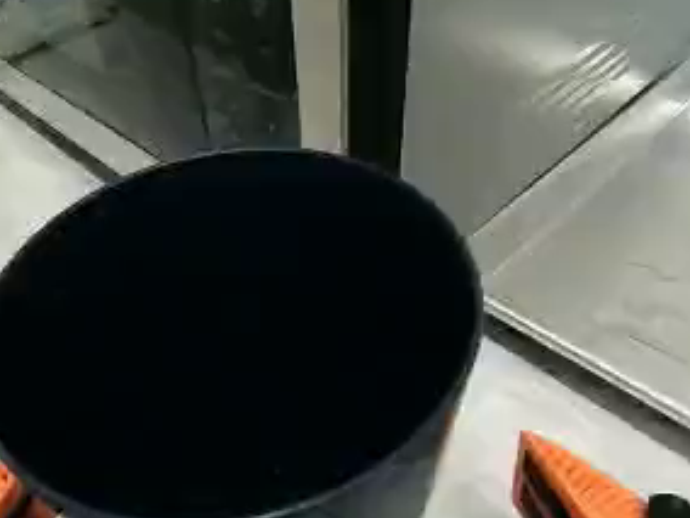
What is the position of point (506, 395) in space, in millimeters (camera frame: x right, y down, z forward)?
(78, 67, 288)

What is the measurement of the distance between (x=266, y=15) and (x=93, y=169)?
0.288m

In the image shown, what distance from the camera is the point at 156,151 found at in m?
0.322

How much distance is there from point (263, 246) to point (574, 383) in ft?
0.676

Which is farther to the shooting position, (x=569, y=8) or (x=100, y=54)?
(x=100, y=54)

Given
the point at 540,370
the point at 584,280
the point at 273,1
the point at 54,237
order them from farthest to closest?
1. the point at 584,280
2. the point at 540,370
3. the point at 273,1
4. the point at 54,237

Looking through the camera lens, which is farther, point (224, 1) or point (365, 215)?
point (224, 1)

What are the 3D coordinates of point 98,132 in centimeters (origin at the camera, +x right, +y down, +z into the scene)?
(-15.9, -8.1, 37.1)

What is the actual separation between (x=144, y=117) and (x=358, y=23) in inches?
6.68

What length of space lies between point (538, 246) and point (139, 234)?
272 millimetres

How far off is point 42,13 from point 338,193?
0.957ft

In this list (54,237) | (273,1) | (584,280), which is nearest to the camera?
(54,237)

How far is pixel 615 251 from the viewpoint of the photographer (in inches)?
13.90

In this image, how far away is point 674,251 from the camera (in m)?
0.355

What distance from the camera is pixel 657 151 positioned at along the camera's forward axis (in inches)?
16.78

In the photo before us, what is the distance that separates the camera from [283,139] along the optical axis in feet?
0.759

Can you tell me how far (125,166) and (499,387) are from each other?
10.14 inches

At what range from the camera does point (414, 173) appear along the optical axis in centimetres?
24.6

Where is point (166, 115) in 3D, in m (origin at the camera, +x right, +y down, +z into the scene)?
(-0.090, -0.071, 0.291)

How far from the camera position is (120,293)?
5.28 inches

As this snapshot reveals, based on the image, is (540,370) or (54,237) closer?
(54,237)

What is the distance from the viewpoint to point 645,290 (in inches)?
13.05

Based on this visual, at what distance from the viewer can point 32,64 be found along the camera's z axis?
0.386m
